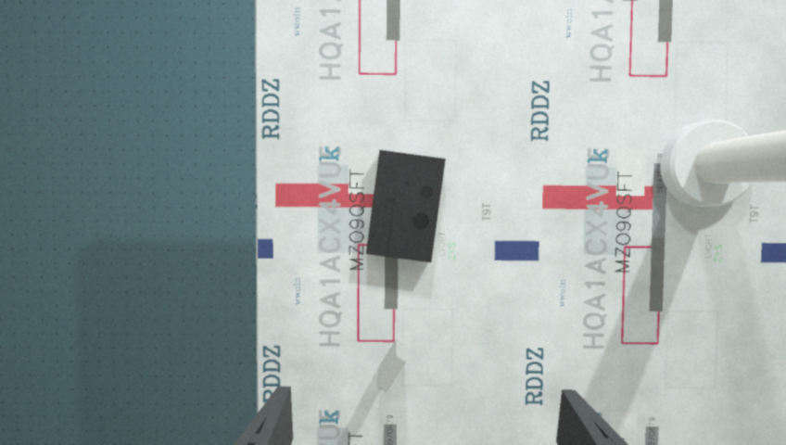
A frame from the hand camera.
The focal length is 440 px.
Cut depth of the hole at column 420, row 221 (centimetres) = 1.3 cm
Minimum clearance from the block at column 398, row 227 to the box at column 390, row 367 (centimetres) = 9.0 cm
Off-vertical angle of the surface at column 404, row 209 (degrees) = 90 deg
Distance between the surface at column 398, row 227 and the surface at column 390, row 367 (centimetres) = 13.9 cm
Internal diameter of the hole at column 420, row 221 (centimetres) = 1.7 cm
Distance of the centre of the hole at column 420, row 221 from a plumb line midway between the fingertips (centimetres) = 4.7 cm
